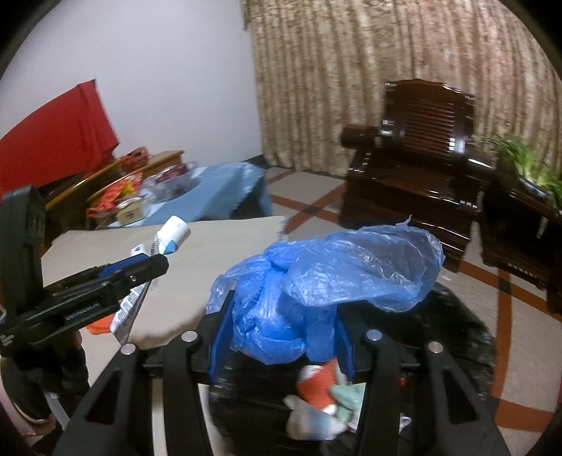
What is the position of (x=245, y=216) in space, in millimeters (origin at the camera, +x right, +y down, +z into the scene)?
(-168, -108, 1002)

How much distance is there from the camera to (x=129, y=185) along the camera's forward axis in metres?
0.727

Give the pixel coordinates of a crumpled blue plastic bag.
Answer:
(315,281)

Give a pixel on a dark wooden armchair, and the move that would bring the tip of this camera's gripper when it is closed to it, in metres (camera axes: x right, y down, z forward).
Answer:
(421,147), offset (0.966, -0.670, 1.038)

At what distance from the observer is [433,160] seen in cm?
113.3

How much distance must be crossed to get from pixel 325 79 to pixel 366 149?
1.118 meters

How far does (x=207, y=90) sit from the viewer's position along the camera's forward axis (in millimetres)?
1705

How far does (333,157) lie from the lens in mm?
2004

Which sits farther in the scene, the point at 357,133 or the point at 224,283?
the point at 357,133

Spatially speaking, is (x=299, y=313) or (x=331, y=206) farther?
(x=331, y=206)

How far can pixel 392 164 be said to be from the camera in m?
1.274

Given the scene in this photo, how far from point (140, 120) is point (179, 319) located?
188.3 centimetres

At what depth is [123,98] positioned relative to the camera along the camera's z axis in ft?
3.740

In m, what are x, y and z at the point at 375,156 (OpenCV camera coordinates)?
(0.556, -0.492, 1.131)

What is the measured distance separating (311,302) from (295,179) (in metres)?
2.104

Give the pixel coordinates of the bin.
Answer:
(456, 337)

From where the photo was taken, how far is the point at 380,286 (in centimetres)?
9.4

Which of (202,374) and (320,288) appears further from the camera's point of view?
(320,288)

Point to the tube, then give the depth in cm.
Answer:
(172, 233), 18.3 cm

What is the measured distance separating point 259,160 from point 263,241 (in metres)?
2.287

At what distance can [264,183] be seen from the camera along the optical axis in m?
1.084
